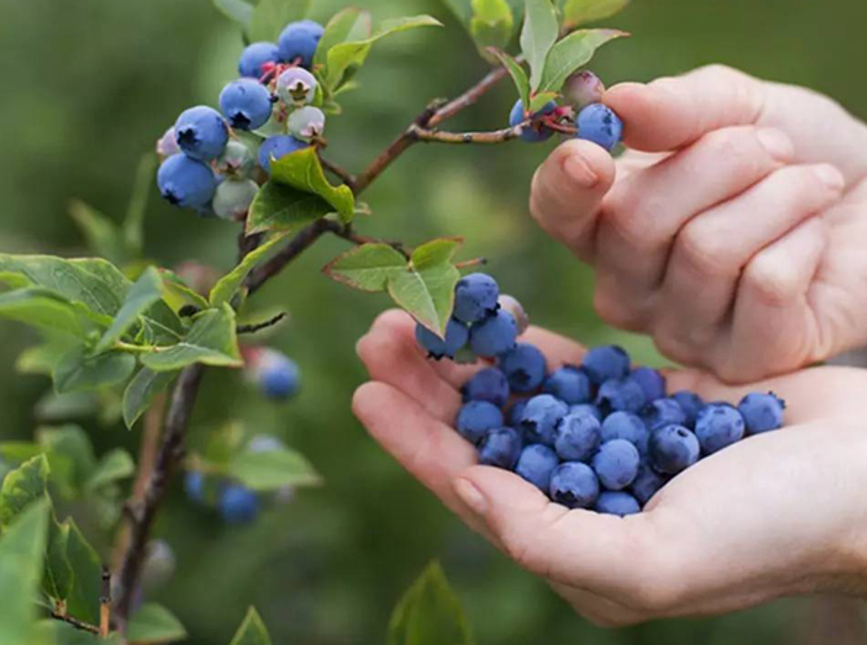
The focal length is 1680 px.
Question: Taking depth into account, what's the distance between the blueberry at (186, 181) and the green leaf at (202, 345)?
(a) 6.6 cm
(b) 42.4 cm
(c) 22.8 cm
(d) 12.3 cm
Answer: a

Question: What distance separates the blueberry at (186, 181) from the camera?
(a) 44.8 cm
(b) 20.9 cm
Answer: a

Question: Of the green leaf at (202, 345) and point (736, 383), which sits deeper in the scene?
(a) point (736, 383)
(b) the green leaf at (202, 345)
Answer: a

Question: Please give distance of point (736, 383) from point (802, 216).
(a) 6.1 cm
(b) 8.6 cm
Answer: a

